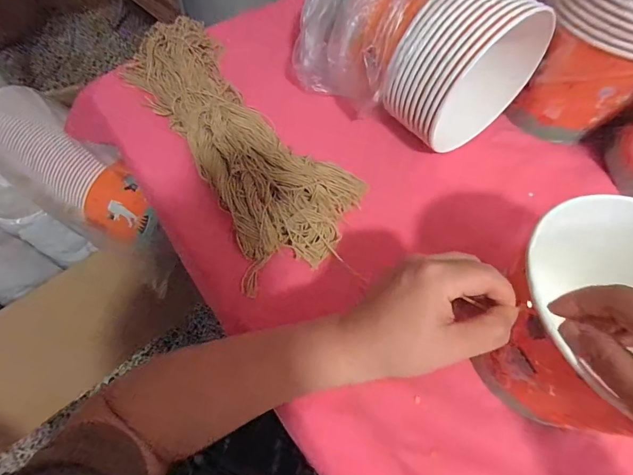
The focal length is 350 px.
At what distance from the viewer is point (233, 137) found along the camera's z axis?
0.392 metres

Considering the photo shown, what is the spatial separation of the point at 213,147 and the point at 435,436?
354 mm

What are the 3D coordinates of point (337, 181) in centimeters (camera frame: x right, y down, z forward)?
(2.2, -6.3, 39.3)

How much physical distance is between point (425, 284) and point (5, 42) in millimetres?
1791

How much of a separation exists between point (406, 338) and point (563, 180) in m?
0.345

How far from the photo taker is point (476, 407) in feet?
1.073

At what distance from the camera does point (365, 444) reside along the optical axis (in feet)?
1.025

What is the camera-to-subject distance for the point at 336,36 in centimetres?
40.6

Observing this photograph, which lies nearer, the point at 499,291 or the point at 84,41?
the point at 499,291

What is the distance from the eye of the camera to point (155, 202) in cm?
40.9

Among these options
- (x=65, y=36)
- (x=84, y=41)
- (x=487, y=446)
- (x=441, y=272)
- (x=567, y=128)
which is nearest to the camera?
(x=441, y=272)

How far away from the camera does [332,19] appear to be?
400 millimetres

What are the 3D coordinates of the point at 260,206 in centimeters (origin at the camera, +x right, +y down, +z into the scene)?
(-5.8, -3.2, 35.7)

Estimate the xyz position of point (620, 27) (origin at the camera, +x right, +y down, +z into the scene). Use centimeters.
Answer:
(31.4, -21.9, 37.7)

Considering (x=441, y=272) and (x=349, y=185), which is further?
(x=349, y=185)

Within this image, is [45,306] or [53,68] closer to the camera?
[45,306]

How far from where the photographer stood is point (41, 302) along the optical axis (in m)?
0.699

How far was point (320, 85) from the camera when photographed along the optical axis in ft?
1.527

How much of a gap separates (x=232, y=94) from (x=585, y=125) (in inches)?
17.81

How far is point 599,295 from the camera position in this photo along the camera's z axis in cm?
21.2

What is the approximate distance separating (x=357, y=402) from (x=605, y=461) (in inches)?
8.09

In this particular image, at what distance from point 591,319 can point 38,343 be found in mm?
963

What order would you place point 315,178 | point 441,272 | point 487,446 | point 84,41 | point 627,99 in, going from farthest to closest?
point 84,41 → point 627,99 → point 315,178 → point 487,446 → point 441,272
